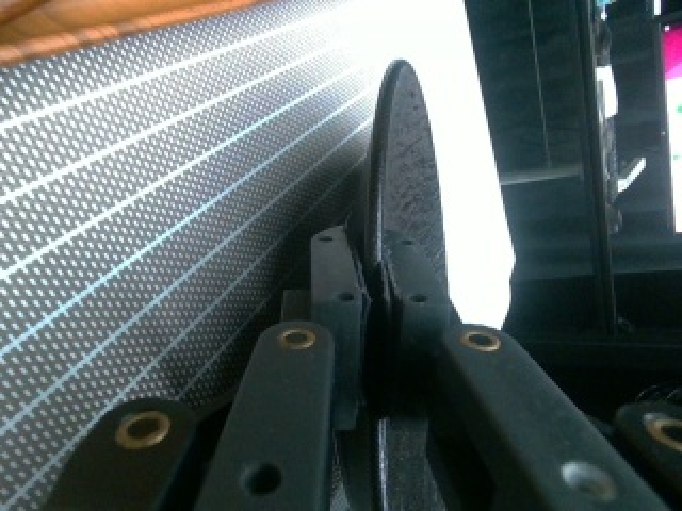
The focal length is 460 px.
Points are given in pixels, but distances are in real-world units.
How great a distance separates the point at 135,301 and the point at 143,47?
0.07m

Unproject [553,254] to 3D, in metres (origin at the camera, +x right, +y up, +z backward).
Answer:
(0.687, 0.003, -1.530)

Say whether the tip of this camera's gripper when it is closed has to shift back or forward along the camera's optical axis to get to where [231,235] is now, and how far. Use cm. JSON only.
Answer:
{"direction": "forward", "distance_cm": 3.1}

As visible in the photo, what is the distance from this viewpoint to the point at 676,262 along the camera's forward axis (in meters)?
1.40

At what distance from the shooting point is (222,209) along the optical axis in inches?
5.59

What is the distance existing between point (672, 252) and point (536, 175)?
47.9cm

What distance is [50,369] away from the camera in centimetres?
9.5

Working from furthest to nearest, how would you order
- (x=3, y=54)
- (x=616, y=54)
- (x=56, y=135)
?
(x=616, y=54) > (x=56, y=135) > (x=3, y=54)

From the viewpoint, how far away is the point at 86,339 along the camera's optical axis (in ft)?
0.34

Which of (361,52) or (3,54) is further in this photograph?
(361,52)

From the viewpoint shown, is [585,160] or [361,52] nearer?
[361,52]

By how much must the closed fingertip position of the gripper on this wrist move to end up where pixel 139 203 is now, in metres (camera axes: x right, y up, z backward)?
(-0.056, 0.020, -0.004)

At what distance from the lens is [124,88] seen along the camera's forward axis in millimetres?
115

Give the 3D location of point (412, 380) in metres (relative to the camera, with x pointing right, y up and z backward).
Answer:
(0.012, -0.022, -0.082)

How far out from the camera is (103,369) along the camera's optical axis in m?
0.11

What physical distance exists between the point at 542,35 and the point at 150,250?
1.73 metres

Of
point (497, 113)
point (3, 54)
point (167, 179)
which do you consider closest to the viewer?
point (3, 54)

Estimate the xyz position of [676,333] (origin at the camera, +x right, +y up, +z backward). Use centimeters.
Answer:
(84.3, -19.6, -119.2)

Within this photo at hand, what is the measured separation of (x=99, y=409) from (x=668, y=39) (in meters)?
1.77

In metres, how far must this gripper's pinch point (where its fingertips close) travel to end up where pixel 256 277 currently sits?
0.05

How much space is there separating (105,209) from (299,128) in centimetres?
9.0

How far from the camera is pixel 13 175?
92 millimetres

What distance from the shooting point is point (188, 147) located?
13.2cm

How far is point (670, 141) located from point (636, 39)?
1.103ft

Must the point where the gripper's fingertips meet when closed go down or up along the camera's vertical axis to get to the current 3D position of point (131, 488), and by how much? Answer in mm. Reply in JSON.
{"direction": "down", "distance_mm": 17}

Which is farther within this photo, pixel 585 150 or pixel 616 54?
pixel 616 54

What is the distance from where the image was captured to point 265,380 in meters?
0.06
